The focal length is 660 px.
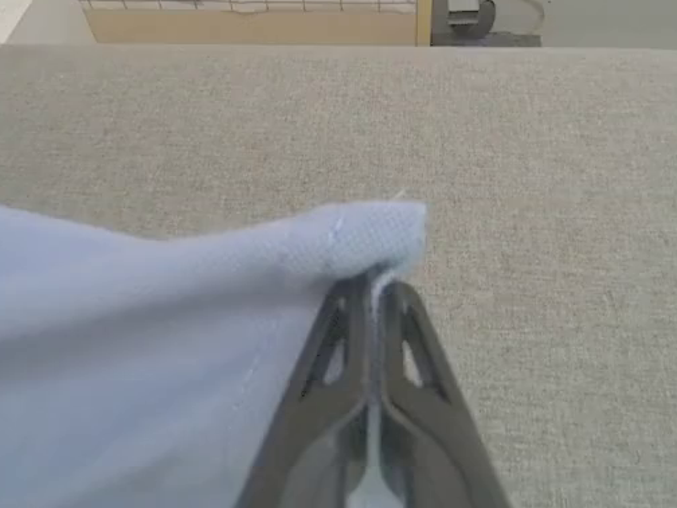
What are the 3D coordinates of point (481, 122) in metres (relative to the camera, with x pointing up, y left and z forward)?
(0.062, -0.069, 0.315)

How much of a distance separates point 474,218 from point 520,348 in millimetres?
63

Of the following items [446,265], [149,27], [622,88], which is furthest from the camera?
[149,27]

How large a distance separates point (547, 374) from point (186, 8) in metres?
0.822

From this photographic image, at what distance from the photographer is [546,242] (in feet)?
0.870

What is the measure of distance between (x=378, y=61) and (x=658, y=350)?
20.8 cm

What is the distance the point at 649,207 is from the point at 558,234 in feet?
0.142

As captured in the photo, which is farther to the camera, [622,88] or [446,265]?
[622,88]

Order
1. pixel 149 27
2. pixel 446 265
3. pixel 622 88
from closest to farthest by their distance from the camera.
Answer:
pixel 446 265, pixel 622 88, pixel 149 27

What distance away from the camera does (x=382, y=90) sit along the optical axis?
13.29 inches

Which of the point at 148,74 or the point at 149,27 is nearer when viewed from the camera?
the point at 148,74

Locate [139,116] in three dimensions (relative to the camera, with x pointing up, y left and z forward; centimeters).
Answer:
(6.8, 9.8, 33.0)

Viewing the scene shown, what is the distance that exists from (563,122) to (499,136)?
33mm

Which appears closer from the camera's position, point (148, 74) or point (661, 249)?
point (661, 249)

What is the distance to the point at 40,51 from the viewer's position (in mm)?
385

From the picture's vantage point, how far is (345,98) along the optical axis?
33.3 cm

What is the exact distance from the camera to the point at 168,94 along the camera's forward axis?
0.342 metres

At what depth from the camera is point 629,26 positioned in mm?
895

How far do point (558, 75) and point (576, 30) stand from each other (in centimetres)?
62.3

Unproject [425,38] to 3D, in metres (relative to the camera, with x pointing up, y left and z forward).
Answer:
(0.295, -0.120, 0.899)

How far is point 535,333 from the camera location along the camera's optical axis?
0.239m

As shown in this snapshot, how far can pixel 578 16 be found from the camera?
904 millimetres

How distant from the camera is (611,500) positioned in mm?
203
